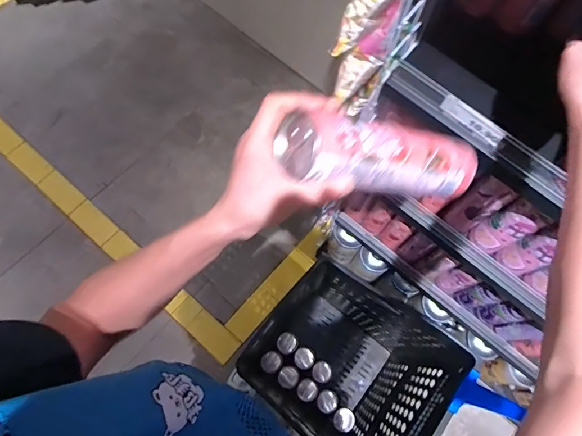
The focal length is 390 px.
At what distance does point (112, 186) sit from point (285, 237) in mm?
838

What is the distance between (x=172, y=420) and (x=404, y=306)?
1.138 m

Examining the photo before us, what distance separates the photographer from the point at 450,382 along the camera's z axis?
90.5 centimetres

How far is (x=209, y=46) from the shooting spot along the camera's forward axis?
2068 mm

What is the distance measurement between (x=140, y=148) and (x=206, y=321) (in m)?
0.884

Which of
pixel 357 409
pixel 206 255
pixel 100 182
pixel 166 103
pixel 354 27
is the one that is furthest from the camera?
pixel 166 103

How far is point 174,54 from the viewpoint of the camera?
6.803ft

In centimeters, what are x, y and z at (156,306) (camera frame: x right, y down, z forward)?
(-14.0, 9.3, 41.5)

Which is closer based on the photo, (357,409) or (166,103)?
(357,409)

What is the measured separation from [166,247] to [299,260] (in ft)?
4.199

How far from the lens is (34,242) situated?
173.7 cm

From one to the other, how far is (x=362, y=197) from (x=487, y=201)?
39.6 centimetres

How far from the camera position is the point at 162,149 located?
1.967 metres

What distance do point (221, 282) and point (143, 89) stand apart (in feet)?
3.747

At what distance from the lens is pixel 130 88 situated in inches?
80.76

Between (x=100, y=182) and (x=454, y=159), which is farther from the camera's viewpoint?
(x=100, y=182)

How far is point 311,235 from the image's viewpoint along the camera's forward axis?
5.358 ft

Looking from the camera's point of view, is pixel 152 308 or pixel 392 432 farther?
pixel 392 432

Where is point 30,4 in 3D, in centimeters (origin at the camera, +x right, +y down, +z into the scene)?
(-146.2, -120.0, 227.3)

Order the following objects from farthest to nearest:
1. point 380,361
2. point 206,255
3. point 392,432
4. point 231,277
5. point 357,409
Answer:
point 231,277, point 380,361, point 357,409, point 392,432, point 206,255

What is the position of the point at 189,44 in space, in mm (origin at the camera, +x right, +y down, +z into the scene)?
(-525, -907, 2069)

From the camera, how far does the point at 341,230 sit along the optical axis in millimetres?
1251

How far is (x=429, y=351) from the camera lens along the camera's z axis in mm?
1075
